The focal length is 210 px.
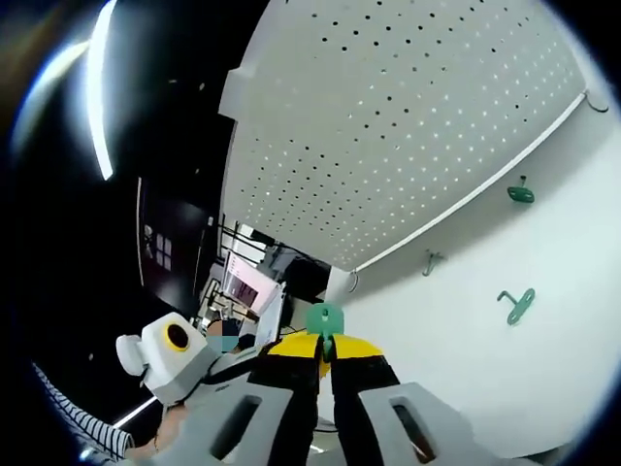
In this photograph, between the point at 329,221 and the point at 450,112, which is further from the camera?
the point at 329,221

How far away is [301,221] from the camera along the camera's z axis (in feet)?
1.381

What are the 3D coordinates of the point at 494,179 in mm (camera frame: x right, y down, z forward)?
(266, -92, 227)

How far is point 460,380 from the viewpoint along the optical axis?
158 mm

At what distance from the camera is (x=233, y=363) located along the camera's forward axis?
145 millimetres

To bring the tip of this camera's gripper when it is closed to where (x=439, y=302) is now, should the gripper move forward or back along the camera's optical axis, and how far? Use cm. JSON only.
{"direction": "forward", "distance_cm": 12.9}

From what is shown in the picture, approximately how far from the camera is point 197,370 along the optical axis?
0.398 ft

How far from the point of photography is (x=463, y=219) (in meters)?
0.275

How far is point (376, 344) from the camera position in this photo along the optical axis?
33.2 centimetres

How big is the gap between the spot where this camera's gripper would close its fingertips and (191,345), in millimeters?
131

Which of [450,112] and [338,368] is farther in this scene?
[450,112]

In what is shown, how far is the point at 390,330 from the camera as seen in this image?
0.321 metres

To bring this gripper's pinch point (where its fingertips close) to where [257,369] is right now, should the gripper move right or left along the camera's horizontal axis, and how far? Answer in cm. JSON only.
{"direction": "left", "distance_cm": 3.7}

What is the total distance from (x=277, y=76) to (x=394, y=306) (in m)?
0.406

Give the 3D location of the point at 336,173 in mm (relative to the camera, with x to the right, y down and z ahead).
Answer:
(20, -100, 305)

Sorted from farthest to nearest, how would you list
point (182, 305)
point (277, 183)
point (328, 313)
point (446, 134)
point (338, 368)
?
1. point (182, 305)
2. point (277, 183)
3. point (446, 134)
4. point (328, 313)
5. point (338, 368)

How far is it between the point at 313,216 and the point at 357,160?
0.500ft

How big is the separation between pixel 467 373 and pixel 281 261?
2.952 m

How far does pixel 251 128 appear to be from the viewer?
0.263 meters

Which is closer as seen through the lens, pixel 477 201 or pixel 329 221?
pixel 477 201

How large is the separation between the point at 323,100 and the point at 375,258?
35.8cm

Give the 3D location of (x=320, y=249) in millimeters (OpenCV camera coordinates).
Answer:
(-6, 25, 486)

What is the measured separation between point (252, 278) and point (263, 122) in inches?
24.39

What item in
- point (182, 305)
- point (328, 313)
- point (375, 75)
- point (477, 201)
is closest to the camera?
point (328, 313)

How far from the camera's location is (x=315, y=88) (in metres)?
0.203

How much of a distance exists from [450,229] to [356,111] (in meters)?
0.236

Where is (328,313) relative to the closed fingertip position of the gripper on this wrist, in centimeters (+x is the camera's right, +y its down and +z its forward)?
(-0.8, -0.7, 0.0)
